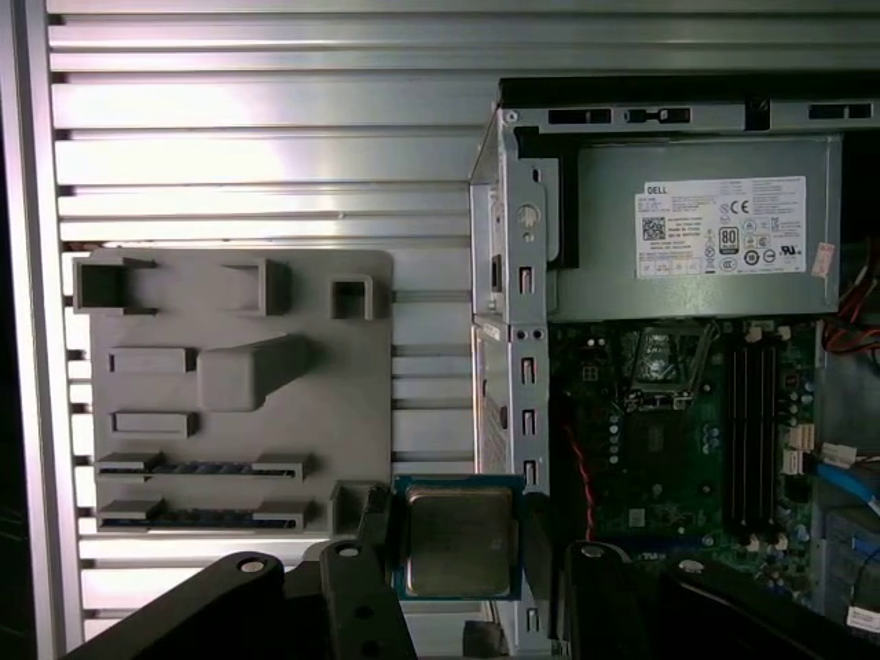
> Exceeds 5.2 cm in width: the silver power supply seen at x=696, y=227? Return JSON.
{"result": true}
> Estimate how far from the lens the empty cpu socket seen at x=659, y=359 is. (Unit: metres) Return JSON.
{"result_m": 0.384}
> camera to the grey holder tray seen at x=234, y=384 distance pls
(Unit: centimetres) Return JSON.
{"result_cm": 25.5}
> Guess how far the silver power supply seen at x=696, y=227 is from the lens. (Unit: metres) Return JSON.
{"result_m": 0.241}
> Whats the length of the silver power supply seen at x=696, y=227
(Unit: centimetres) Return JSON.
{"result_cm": 11.8}
